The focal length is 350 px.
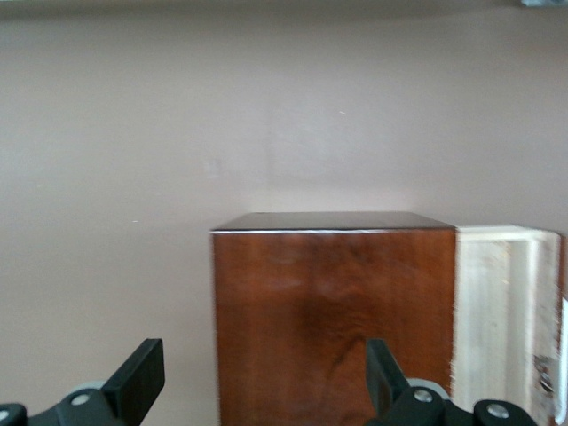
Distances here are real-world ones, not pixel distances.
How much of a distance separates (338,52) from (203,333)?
522 mm

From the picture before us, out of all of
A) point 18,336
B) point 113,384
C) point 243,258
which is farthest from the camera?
point 18,336

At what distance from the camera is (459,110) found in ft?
1.742

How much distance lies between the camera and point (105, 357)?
62.8 cm

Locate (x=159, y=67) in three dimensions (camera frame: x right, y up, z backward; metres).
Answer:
(-0.211, 0.248, -0.566)

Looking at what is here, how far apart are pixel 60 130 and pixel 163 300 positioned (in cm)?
34.7

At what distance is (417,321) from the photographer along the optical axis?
362mm

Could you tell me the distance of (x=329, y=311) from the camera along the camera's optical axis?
1.208 ft

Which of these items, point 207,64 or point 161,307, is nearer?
point 207,64

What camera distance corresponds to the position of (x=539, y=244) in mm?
401

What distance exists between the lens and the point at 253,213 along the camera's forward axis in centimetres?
56.9

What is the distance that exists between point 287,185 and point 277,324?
0.256 meters

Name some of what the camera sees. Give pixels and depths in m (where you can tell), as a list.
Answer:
- drawer (496,319)
- box (328,310): 0.368 m

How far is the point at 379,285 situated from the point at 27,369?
688 millimetres

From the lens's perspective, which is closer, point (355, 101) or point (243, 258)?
point (243, 258)

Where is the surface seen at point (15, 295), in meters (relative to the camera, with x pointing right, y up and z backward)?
(-0.503, -0.145, -0.633)

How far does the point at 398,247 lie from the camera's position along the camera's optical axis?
1.165 ft

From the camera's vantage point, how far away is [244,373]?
38.4cm
